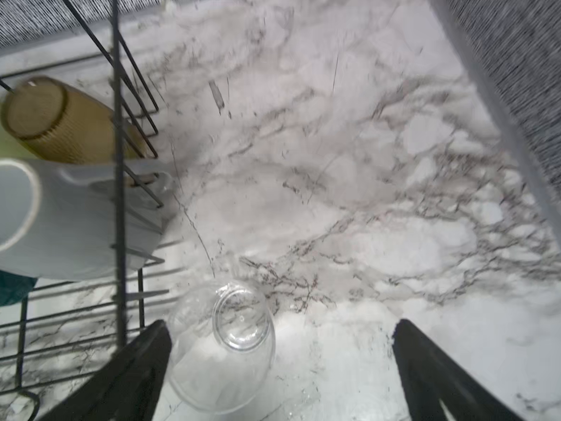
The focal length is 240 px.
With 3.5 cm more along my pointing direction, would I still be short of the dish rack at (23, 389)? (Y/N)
Y
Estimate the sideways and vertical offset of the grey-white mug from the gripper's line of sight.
left: 13.1 cm and up: 2.5 cm
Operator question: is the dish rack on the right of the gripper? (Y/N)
N
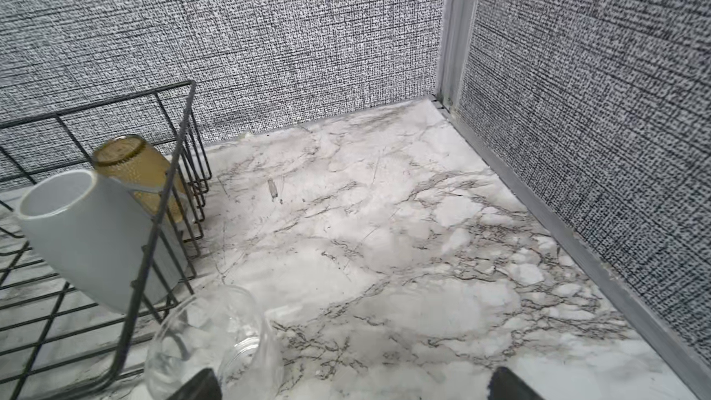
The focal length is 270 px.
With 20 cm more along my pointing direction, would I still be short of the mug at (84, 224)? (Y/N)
N
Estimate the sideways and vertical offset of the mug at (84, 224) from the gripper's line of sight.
left: 17.9 cm and up: 0.7 cm
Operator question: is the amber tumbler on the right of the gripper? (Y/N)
N
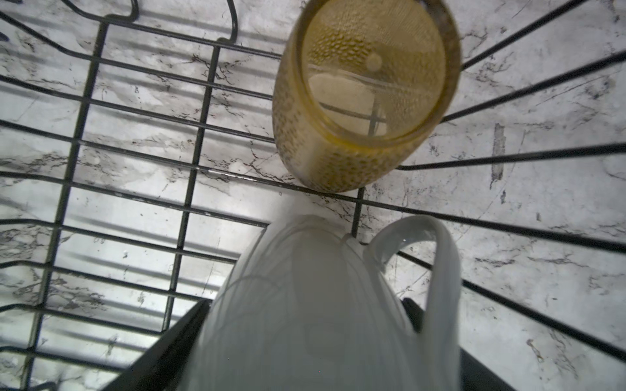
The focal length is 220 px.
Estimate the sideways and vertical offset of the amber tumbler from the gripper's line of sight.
right: 1.0 cm and up: 7.0 cm
